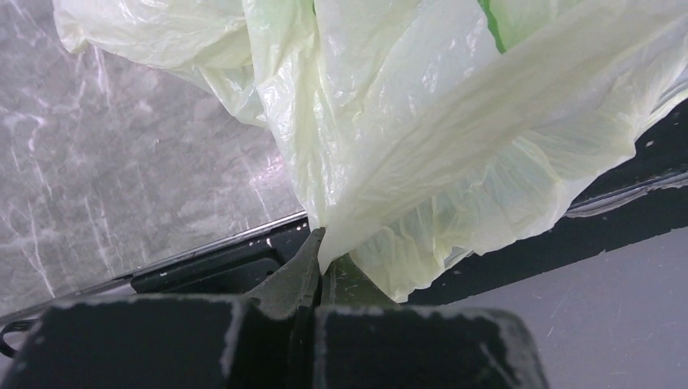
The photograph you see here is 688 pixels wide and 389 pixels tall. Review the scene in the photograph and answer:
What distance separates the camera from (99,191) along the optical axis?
0.23m

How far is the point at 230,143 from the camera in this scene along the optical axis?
22.8cm

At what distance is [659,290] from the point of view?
31.5 cm

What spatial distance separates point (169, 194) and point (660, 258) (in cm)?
39.9

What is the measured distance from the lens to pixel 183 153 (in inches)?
8.99

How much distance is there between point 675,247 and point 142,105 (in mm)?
423

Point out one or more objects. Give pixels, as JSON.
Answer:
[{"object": "bag", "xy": [422, 138]}]

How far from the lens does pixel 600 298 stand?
31.4 cm

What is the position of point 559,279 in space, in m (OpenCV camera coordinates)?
(0.186, 0.071, 0.298)

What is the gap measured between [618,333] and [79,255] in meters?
0.48

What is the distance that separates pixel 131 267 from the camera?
0.870 ft

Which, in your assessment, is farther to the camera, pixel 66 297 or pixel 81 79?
pixel 66 297

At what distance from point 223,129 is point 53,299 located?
0.665ft

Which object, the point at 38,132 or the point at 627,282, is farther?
the point at 627,282

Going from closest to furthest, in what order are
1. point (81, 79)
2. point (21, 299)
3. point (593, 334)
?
point (81, 79), point (21, 299), point (593, 334)

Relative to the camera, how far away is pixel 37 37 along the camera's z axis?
192mm

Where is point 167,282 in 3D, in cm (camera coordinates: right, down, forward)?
(-13.5, 6.6, 26.8)

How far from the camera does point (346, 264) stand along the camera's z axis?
0.340ft
